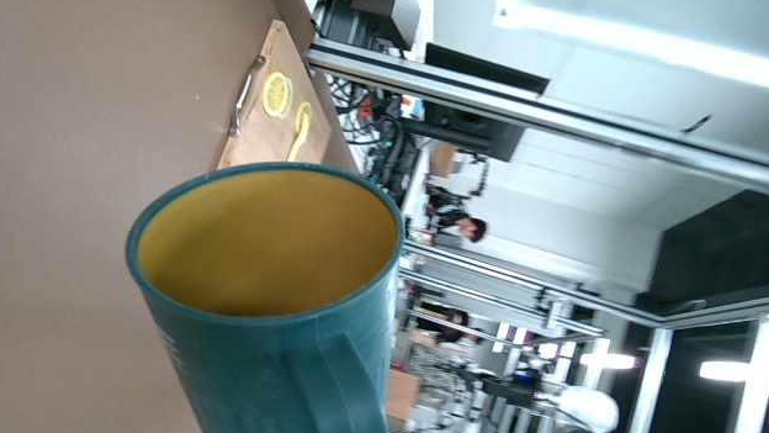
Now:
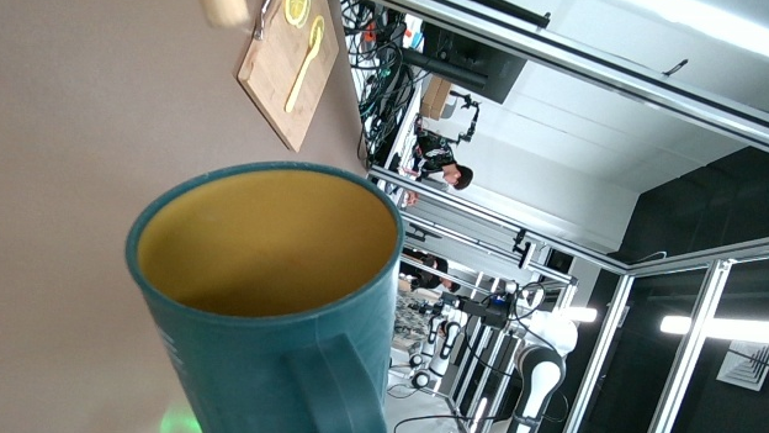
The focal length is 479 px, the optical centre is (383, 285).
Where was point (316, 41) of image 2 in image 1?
[303, 127]
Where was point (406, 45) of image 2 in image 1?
[405, 113]
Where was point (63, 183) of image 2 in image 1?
out of view
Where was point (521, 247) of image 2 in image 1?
[544, 305]
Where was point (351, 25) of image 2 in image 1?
[344, 104]
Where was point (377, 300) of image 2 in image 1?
moved
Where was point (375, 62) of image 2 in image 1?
[374, 135]
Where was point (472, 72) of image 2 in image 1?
[475, 135]
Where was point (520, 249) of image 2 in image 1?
[543, 308]
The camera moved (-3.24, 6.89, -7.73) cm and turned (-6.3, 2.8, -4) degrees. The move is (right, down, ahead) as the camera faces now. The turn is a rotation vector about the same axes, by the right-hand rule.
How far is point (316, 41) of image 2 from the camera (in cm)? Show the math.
Same point in image 1: (303, 127)
Lens distortion: small
With the camera's turn undone = (303, 127) rotated by (6.3, -2.8, 4) degrees = (288, 58)
Disparity in x = 288 − 316 = -28 px
Pixels from centre = 288 − 383 = -95 px
Depth = (focal length × move right − pixels from centre × move ahead) ÷ disparity = (479 × (-3.24) − (-95) × (-7.73)) ÷ (-28) = (-1551.96 − 734.35) ÷ (-28) = -2286.31 ÷ (-28) = 81.7 cm
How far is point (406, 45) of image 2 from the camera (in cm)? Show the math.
Same point in image 1: (405, 113)
Lens distortion: small
With the camera's turn undone = (405, 113) rotated by (6.3, -2.8, 4) degrees = (396, 52)
Disparity in x = 396 − 406 = -10 px
Pixels from centre = 396 − 383 = 13 px
Depth = (focal length × move right − pixels from centre × move ahead) ÷ disparity = (479 × (-3.24) − 13 × (-7.73)) ÷ (-10) = (-1551.96 − (-100.49)) ÷ (-10) = -1451.47 ÷ (-10) = 145.1 cm
